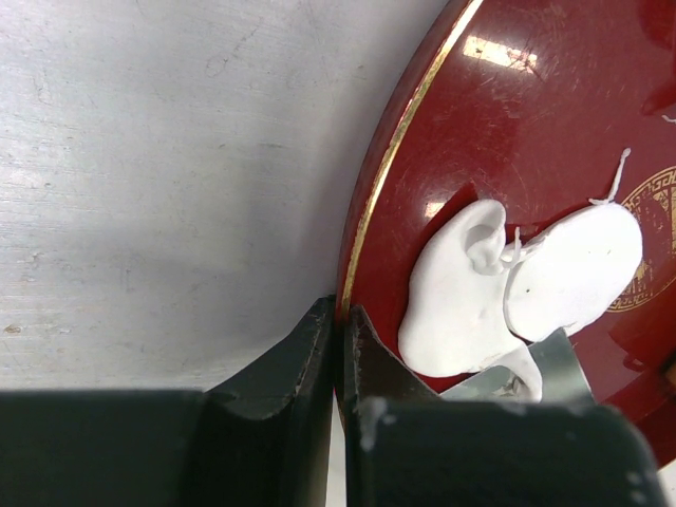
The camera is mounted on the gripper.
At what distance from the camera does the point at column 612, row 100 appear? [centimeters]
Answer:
14.6cm
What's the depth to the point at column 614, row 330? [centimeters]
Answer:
20.9cm
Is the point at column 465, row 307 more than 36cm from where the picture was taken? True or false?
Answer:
false
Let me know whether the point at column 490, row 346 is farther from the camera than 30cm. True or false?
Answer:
false
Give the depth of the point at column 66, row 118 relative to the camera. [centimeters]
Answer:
10.2cm
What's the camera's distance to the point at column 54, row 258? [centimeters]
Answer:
11.5cm
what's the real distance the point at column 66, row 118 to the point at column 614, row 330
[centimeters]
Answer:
22.8cm
